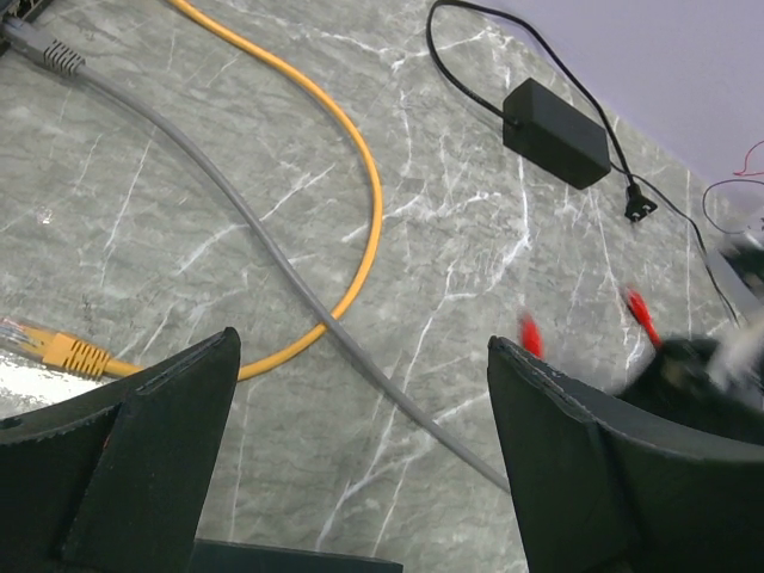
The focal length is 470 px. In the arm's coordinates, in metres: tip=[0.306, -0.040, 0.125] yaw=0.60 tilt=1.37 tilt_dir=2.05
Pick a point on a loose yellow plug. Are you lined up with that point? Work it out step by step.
Loose yellow plug: at (66, 350)
Spot straight below the gripper: (255, 406)
Error right in the image ~ -0.086 m
Error up in the image ~ 0.011 m
Image right, in the arm's axes = (cos(yaw), sin(yaw)) = (cos(0.60), sin(0.60)) = (0.825, 0.565)
Image up, in the arm's axes = (-sin(yaw), cos(yaw)) = (-0.565, 0.825)
Move = error right * image right + error up * image up = -0.086 * (0.825, 0.565) + 0.011 * (-0.565, 0.825) = (-0.077, -0.040) m
Goal = tip + move = (0.306, -0.040) + (-0.077, -0.040) = (0.229, -0.080) m
Distance to move = sqrt((-0.077)**2 + (-0.040)**2) = 0.087 m
Lined up (within 0.02 m)? 0.087 >= 0.02, so no
